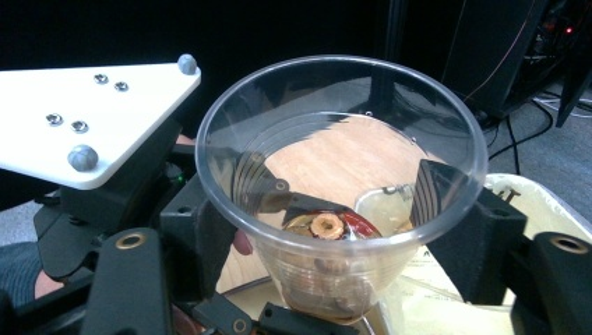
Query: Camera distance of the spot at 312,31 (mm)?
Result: around 1304 mm
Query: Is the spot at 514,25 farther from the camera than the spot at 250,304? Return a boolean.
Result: true
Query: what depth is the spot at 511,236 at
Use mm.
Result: around 64 mm
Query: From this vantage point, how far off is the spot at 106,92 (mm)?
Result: around 104 mm
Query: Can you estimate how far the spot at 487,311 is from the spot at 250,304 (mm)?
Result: around 249 mm
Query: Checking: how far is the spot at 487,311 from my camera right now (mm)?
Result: around 305 mm
